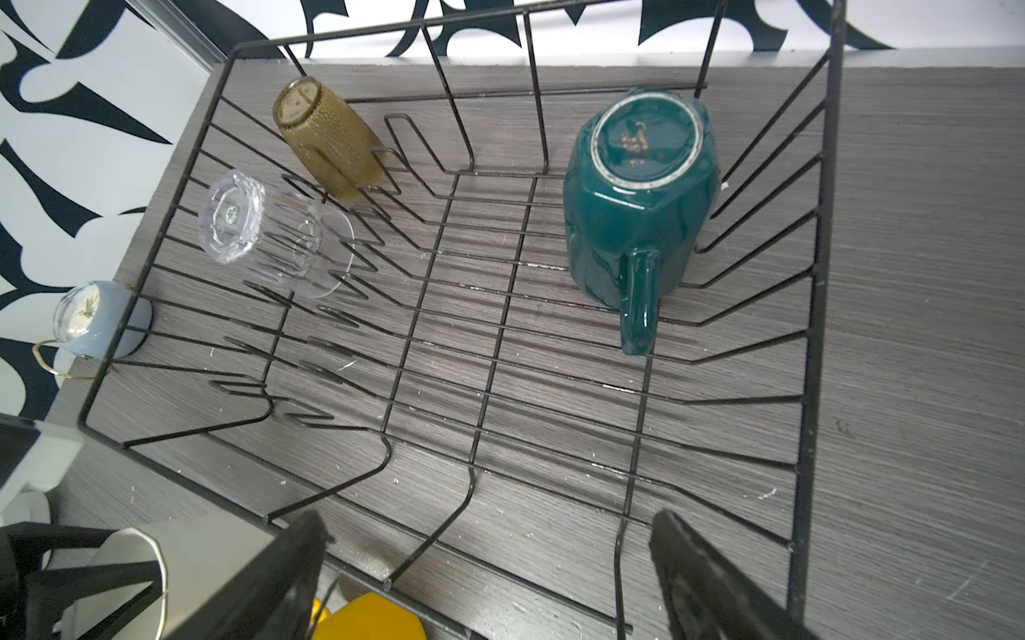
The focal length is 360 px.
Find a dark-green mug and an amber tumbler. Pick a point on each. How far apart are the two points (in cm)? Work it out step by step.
Dark-green mug: at (638, 199), depth ≈ 15.9 cm
Amber tumbler: at (327, 139), depth ≈ 31.0 cm
Difference in the image plane ≈ 22.8 cm
Depth difference = 31.0 − 15.9 = 15.1 cm
Straight-line distance = √(difference in the image plane² + depth difference²) = √(22.8² + 15.1²) = 27.3 cm
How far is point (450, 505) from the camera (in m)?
0.285
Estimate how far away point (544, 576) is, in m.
0.254
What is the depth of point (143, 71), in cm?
53.5
